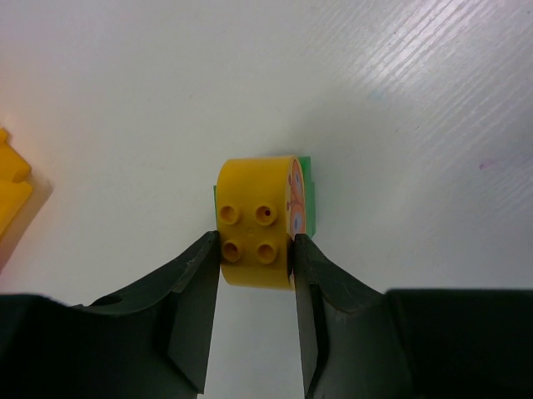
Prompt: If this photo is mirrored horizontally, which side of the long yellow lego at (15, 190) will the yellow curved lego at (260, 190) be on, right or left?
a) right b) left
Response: b)

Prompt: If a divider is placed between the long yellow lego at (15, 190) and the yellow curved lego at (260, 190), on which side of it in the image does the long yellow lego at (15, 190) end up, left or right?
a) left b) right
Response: a)

